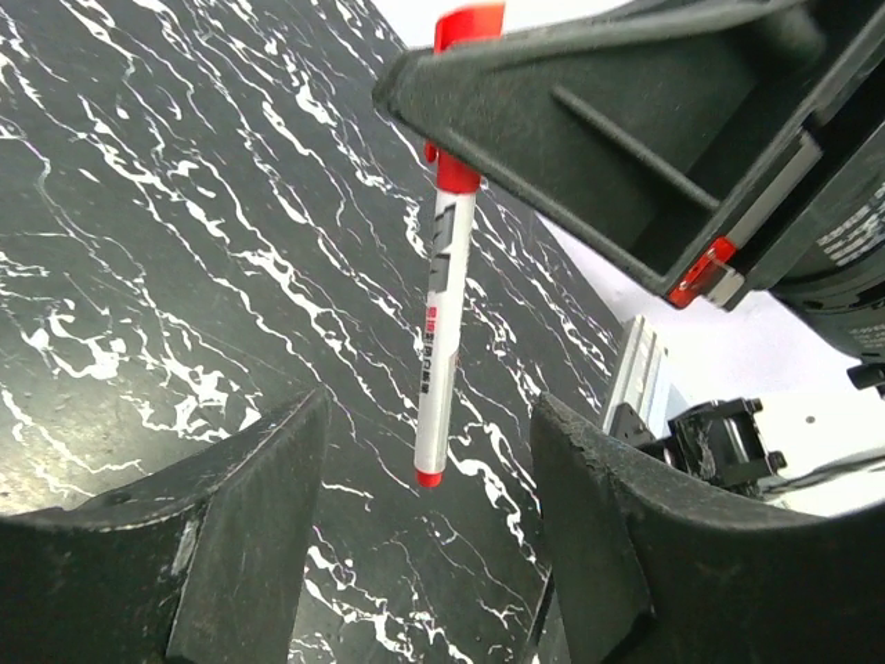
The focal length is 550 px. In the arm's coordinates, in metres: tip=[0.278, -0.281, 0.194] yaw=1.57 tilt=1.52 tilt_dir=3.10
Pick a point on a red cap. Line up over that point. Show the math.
Red cap: pixel (480, 21)
Spot straight below the gripper: (180, 540)
Offset right in the picture ≈ -0.042 m, ignoring height (the point only appears right of the landing spot because of the viewpoint)
Offset up in the picture ≈ 0.051 m
Picture right, in the arm's axes = (cos(yaw), sin(yaw)) = (cos(1.57), sin(1.57)) = (0.001, 1.000)
Picture up, in the arm's axes = (-sin(yaw), cos(yaw)) = (-1.000, 0.001)
Move = offset right · picture right + offset up · picture up = -0.042 · (0.001, 1.000) + 0.051 · (-1.000, 0.001) = (-0.051, -0.042) m
Goal = tip + move = (0.278, -0.281) + (-0.051, -0.042) = (0.227, -0.323) m
Distance to move = √((-0.051)² + (-0.042)²) = 0.066 m
Already lined up (within 0.02 m)? 0.066 ≥ 0.02, so no
